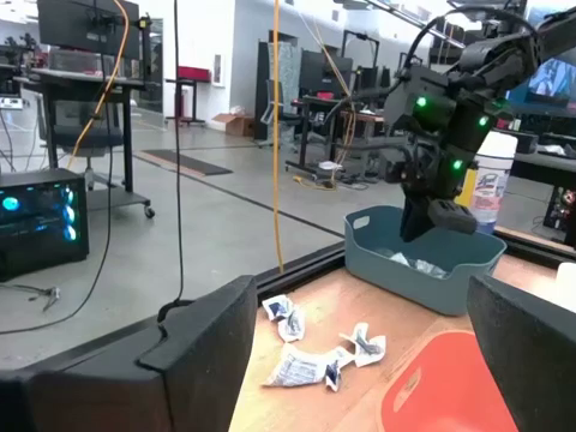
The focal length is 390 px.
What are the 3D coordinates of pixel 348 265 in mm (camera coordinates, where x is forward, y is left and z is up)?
(527, -84, -68)

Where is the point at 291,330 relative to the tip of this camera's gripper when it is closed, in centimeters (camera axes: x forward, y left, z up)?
(29.3, 1.7, -9.8)

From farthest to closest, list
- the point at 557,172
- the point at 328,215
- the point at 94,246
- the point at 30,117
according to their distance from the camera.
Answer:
the point at 30,117
the point at 328,215
the point at 94,246
the point at 557,172

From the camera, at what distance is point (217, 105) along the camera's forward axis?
5.543 meters

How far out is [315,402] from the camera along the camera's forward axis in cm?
31.9

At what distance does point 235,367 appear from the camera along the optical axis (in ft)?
0.295

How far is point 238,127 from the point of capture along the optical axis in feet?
18.349

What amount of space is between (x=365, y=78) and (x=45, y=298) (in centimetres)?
360.4

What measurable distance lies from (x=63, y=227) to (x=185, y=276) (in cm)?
68.6

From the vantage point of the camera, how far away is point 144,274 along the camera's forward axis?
2.151 meters

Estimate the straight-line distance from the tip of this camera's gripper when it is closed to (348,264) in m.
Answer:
0.426

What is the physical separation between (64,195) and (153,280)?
0.631 meters

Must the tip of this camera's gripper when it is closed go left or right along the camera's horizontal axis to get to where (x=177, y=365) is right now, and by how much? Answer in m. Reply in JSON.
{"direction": "left", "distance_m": 0.038}

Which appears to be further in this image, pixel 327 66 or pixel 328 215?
pixel 327 66

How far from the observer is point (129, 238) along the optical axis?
2.554 m

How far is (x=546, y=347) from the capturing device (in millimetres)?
69

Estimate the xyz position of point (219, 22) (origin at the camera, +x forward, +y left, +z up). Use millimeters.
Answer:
(5169, 886, 2523)

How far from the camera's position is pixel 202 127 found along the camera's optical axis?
5.863m

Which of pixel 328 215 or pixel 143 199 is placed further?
pixel 328 215

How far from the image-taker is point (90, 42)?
2.401 metres

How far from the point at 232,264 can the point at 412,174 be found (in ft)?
6.341

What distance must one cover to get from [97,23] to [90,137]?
2.233 feet

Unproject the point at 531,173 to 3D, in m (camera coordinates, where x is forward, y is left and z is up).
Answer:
(1.232, -0.818, 0.144)

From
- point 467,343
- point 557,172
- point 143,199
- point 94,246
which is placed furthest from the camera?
point 143,199

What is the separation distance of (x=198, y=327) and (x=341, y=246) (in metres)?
0.526

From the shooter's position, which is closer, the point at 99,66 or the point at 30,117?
the point at 99,66

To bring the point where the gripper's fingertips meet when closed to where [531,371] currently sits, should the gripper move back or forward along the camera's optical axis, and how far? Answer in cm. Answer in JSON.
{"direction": "back", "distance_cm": 3.4}
